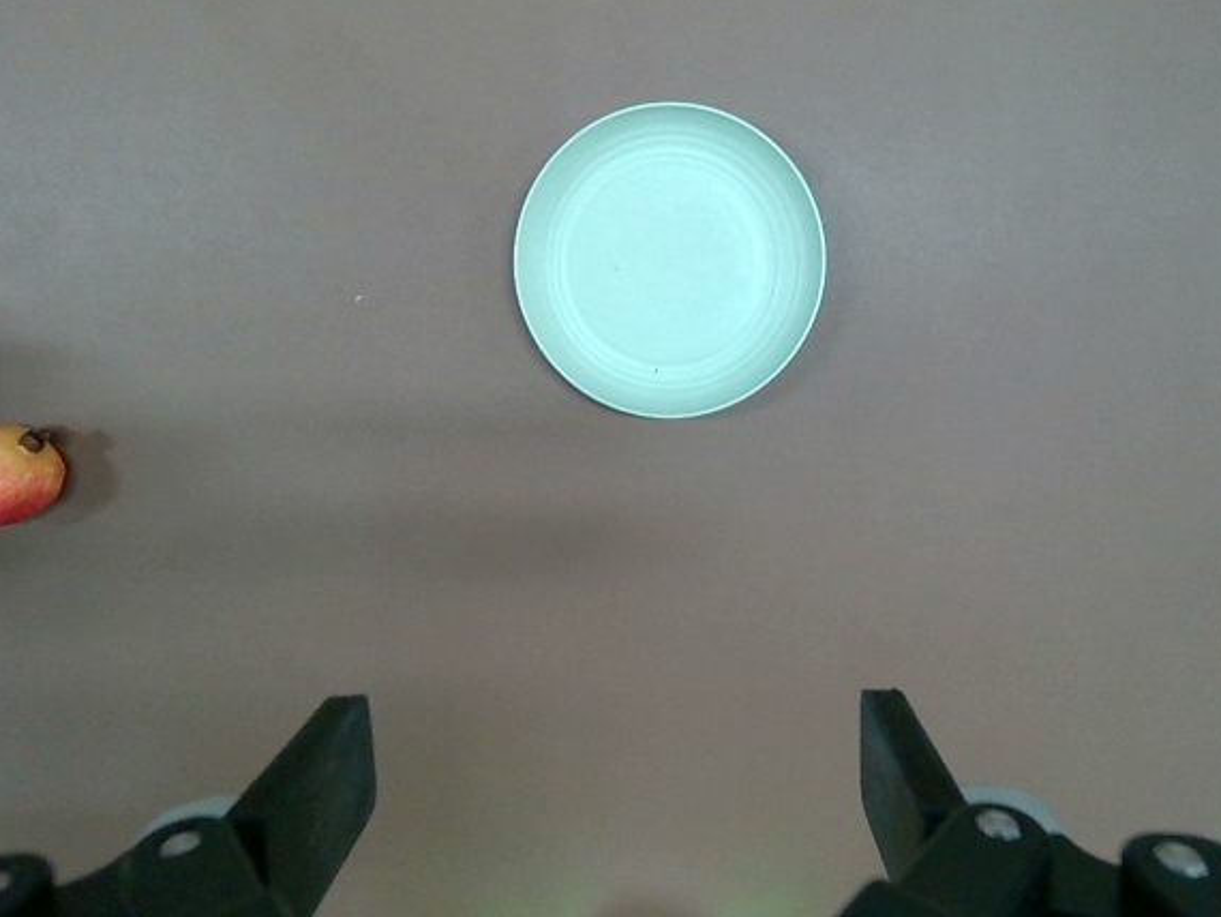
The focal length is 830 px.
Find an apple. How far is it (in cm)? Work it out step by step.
Location: (20, 461)
Opposite edges: (23, 425), (23, 519)
Span in pixels = 519 - 425 = 94 px
True span ≈ 7.0 cm
Distance = focal length * true span / span in pixels = 830 * 7.0 / 94 = 61.8 cm
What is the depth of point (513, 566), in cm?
65.3
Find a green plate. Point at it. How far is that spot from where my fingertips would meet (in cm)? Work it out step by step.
Where the fingertips would meet: pixel (617, 708), depth ≈ 16.4 cm
Green plate: pixel (669, 243), depth ≈ 61.4 cm
Forward = object depth - fingertip depth = 61.4 - 16.4 = 45.0 cm
Right of the fingertips ≈ 0.9 cm
Down from the fingertips ≈ -18.0 cm
Straight-line distance = sqrt(forward^2 + right^2 + down^2) = sqrt(45.0^2 + 0.9^2 + (-18.0)^2) = 48.5 cm
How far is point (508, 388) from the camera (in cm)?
63.4
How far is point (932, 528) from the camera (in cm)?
64.2
